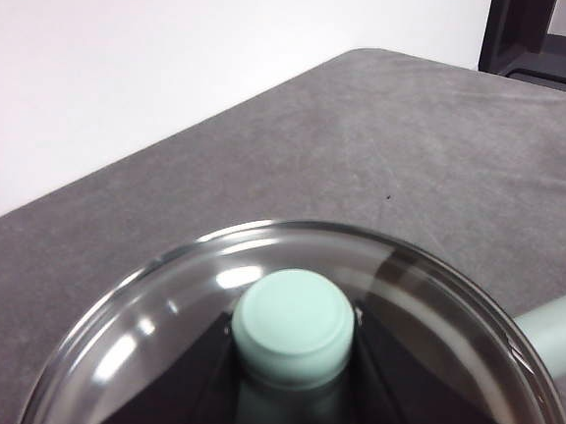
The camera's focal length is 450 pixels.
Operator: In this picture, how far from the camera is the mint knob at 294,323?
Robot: Somewhere near 10.4 centimetres.
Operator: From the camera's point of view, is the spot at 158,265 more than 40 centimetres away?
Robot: No
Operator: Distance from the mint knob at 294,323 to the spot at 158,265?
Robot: Straight line: 8.9 centimetres.
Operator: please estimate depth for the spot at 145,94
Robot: The depth is 53.4 centimetres.
